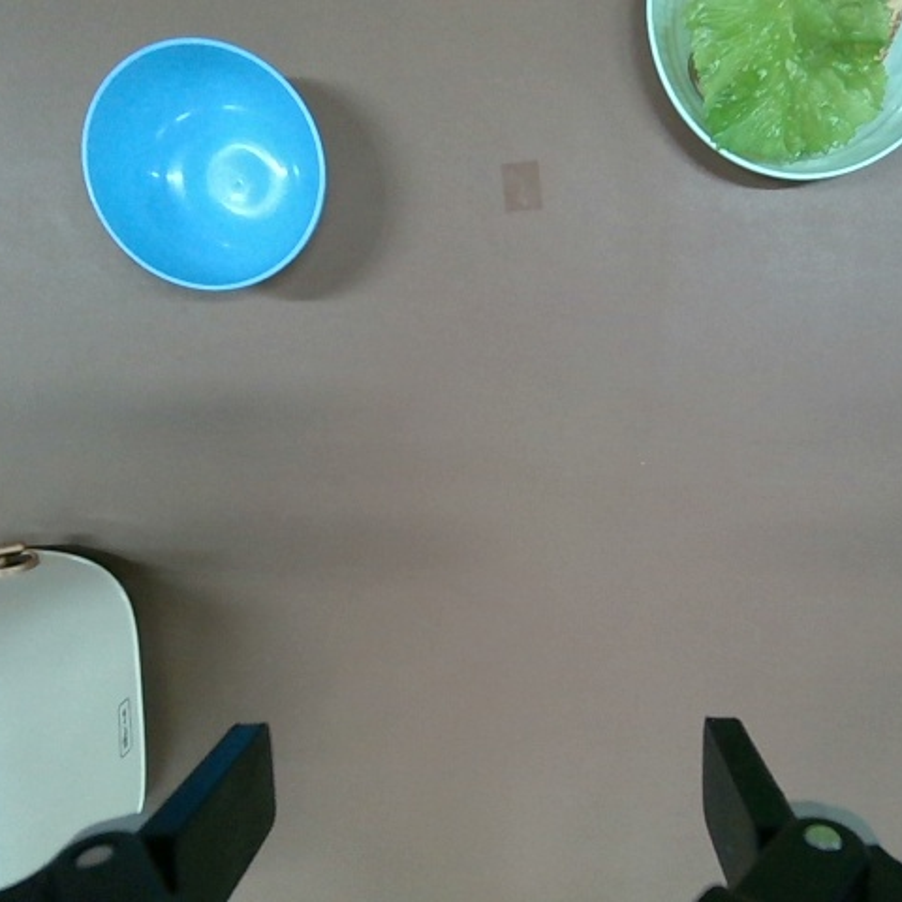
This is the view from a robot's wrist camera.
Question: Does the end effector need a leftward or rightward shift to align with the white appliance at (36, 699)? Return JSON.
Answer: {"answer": "left"}

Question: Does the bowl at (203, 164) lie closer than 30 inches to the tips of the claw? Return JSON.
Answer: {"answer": true}

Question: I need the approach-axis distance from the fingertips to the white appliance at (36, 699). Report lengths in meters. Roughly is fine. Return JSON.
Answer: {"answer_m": 0.23}

